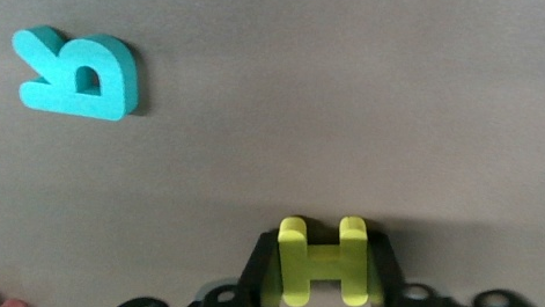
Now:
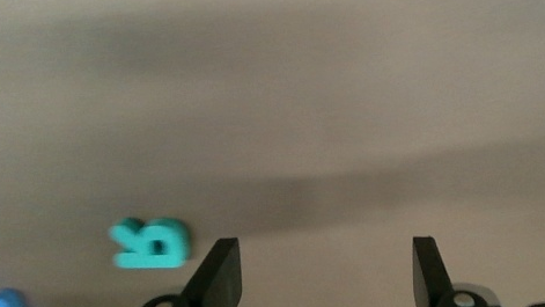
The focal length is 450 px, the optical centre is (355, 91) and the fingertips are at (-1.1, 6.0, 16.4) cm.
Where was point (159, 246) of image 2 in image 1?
[89, 78]
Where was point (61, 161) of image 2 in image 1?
out of view
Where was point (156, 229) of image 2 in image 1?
[87, 51]
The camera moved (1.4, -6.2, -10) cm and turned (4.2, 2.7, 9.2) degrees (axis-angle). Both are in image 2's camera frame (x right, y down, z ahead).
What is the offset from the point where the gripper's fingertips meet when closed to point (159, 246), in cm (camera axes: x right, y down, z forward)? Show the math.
Same point in image 1: (89, 78)
Lens distortion: small
With the camera's turn undone = (89, 78) rotated by (-4.2, -2.7, -9.2) degrees = (63, 157)
Shift in x = 63 - 159 = -96 px
Pixels from centre = 63 - 355 = -292 px
Depth = (focal length * move right - pixels from centre * move ahead) / shift = (450 * 1.4 - (-292) * (-10)) / (-96) = (630 - 2920) / (-96) = -2290 / (-96) = 23.9 cm
Right of the camera ~ -10.6 cm
Down from the camera ~ 8.3 cm
From the fingertips = (right, down, depth) - fingertips = (-10.6, 8.3, 23.9) - (-1.1, 6.0, 16.4) = (-9.5, 2.3, 7.5) cm
Between the fingers? no
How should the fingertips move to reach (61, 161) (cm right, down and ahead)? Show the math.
Same point in image 1: out of view, so can't triangulate
Depth ~ 22.7 cm
Right of the camera ~ -15.0 cm
Down from the camera ~ 3.6 cm
From the fingertips = (right, down, depth) - fingertips = (-15.0, 3.6, 22.7) - (-1.1, 6.0, 16.4) = (-13.9, -2.4, 6.3) cm
Between the fingers? no
